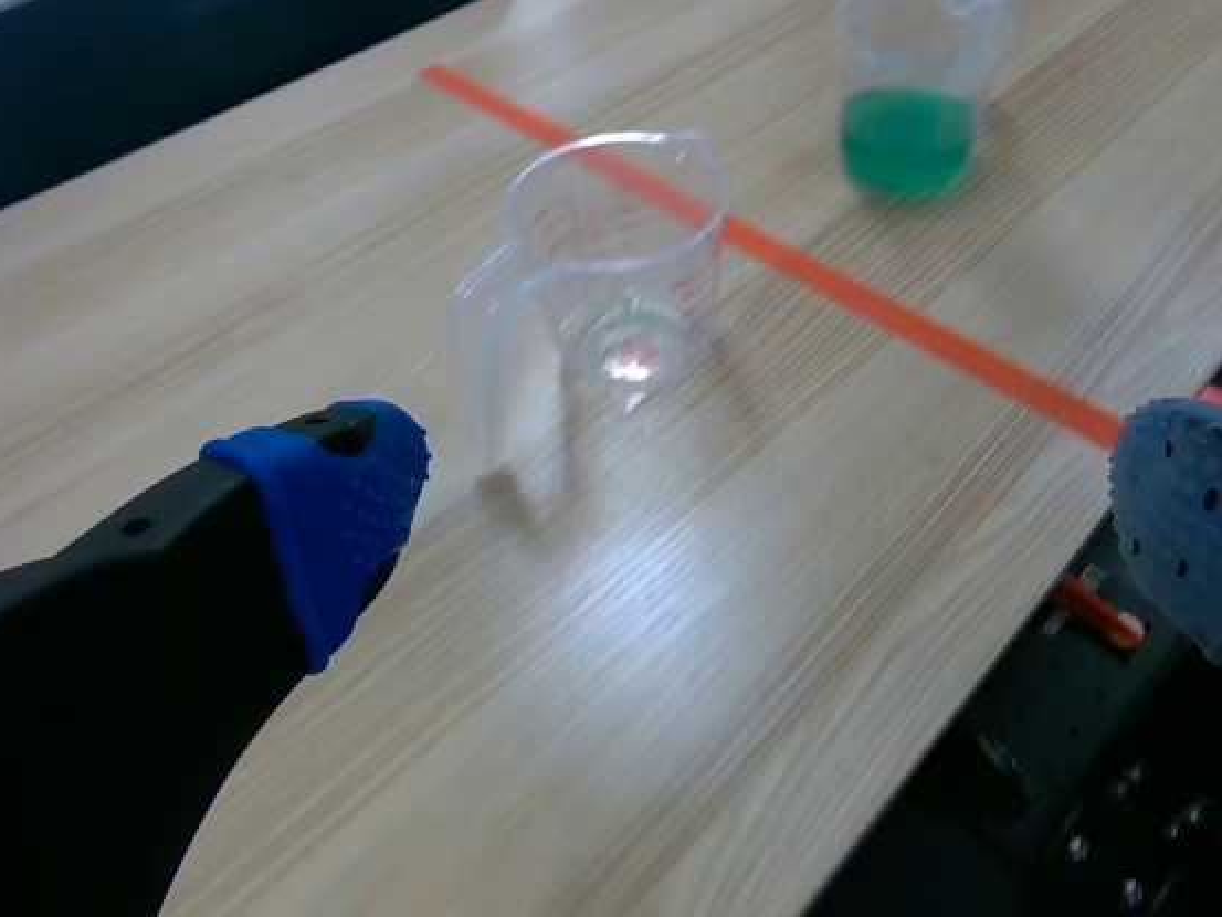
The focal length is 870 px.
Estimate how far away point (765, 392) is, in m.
0.391
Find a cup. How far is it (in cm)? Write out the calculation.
Position in the image: (918, 131)
Edges: (845, 86), (990, 80)
Apparent span = √((990 − 845)² + (86 − 80)²) = 145 px
Real span ≈ 7.6 cm
Depth = focal length × real span ÷ apparent span = 870 × 7.6 ÷ 145 = 45.6 cm
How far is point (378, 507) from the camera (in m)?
0.100
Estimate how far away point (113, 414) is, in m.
0.398
